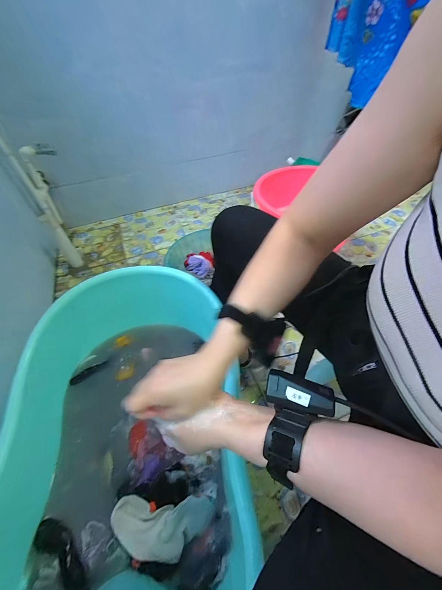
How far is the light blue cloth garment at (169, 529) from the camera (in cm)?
45.4
